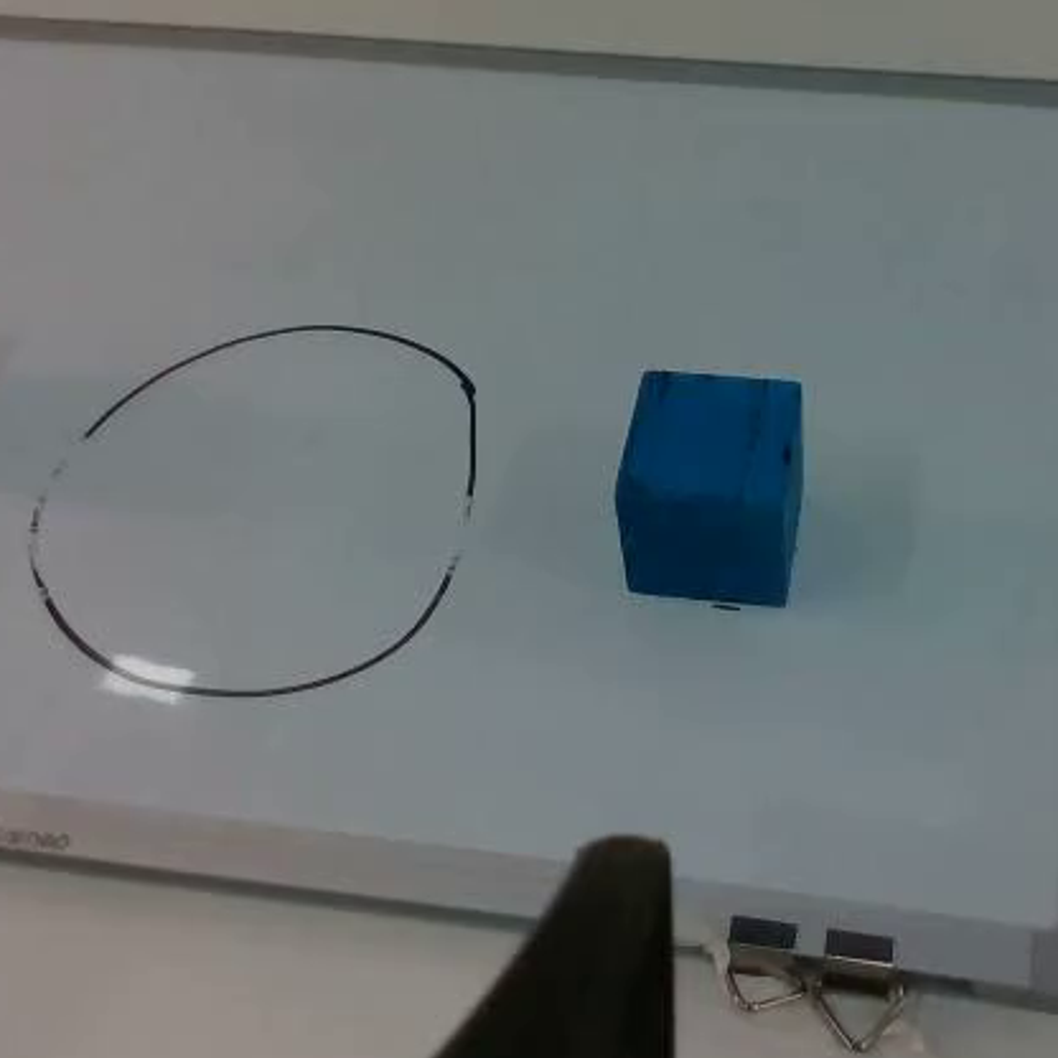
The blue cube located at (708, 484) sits 0.436 metres from the camera.
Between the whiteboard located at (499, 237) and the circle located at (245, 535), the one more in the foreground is the circle.
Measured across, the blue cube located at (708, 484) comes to 0.052 metres.
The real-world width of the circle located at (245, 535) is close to 0.142 metres.
